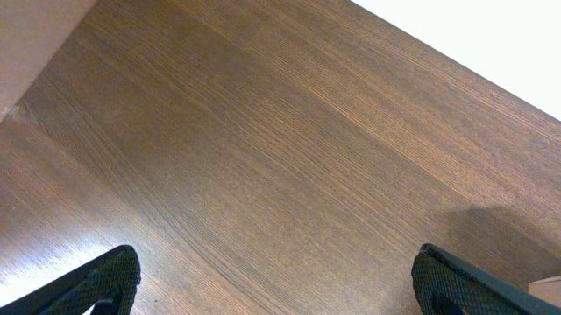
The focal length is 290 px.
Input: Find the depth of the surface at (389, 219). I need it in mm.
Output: Roughly 363 millimeters
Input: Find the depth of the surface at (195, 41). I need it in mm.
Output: Roughly 426 millimeters
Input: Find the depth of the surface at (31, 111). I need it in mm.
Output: Roughly 437 millimeters
